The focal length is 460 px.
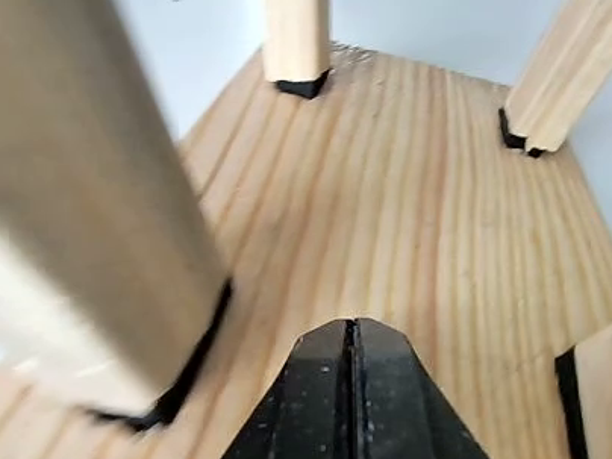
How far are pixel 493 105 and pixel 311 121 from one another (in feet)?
0.390

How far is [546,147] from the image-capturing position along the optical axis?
218mm

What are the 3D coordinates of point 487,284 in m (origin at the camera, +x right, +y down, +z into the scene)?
(0.055, 0.016, 0.134)

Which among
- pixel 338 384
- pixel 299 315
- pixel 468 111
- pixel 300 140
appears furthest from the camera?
pixel 468 111

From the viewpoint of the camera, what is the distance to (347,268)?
0.129 meters

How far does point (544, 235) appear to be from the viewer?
6.38 inches

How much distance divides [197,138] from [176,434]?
0.118 meters

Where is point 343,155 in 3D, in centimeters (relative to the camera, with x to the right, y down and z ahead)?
(1.4, -2.7, 17.6)

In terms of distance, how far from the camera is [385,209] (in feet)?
0.506

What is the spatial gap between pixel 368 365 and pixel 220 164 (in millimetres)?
113

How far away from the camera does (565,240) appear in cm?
16.4

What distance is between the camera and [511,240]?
0.155 meters

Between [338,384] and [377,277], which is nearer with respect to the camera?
[338,384]

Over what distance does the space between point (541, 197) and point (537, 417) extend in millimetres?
108

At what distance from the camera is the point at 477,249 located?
147 millimetres

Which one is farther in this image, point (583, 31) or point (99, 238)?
point (583, 31)

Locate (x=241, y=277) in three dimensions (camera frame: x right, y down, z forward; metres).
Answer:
(-0.017, 0.013, 0.122)

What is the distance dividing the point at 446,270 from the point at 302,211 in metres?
0.048

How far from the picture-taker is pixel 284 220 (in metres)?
0.141

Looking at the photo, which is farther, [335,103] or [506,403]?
[335,103]

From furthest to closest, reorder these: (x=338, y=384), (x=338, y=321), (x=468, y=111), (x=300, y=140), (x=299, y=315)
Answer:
(x=468, y=111), (x=300, y=140), (x=299, y=315), (x=338, y=321), (x=338, y=384)

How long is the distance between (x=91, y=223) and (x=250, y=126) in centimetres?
11.9

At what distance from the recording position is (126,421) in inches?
3.61
